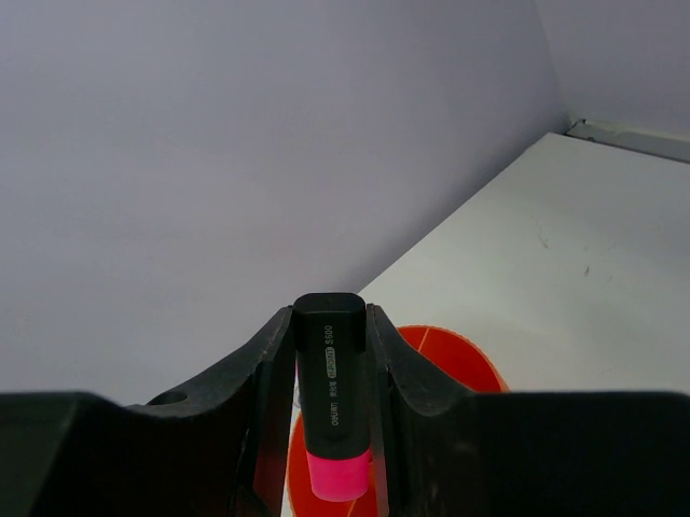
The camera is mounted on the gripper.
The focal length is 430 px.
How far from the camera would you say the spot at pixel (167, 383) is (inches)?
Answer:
About 19.3 inches from the camera.
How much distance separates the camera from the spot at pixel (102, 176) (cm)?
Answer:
Depth: 38.3 centimeters.
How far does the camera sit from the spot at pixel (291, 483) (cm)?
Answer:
The depth is 26.1 centimeters.
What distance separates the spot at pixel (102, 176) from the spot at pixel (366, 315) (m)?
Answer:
Roughly 0.350 meters in a straight line.
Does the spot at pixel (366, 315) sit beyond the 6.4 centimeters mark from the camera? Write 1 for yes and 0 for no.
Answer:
1
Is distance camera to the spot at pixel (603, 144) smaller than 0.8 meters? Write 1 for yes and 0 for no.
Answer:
1
